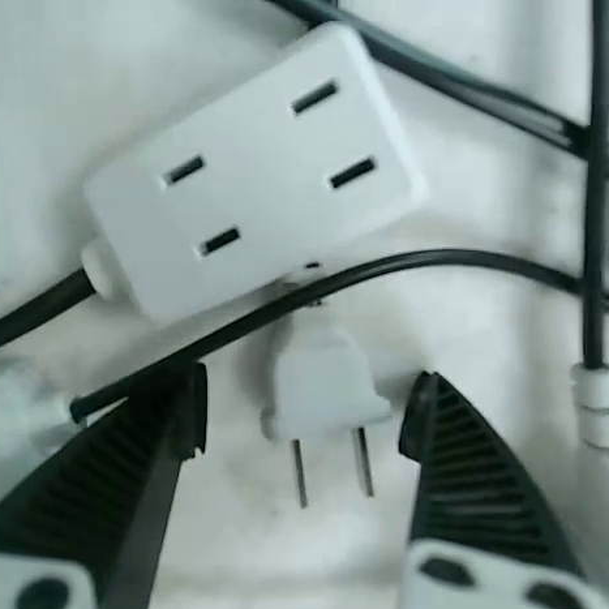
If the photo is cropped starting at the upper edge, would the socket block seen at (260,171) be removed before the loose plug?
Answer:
Yes
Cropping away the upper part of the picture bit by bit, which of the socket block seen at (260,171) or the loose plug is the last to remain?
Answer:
The loose plug
